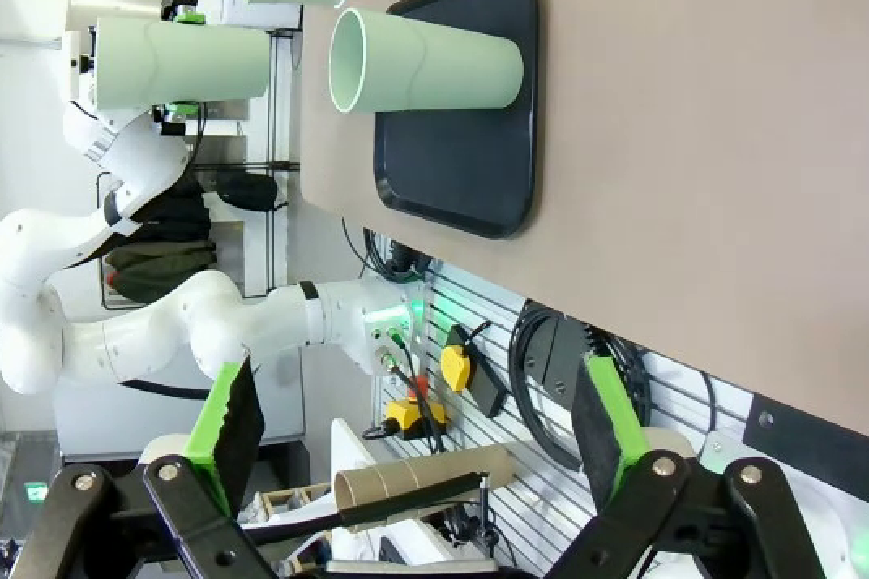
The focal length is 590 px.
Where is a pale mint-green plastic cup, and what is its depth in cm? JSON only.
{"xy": [393, 64], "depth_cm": 44.8}
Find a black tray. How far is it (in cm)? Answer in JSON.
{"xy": [451, 167], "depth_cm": 63.8}
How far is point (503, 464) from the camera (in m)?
0.781
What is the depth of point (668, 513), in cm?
8.4
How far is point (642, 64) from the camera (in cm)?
38.7
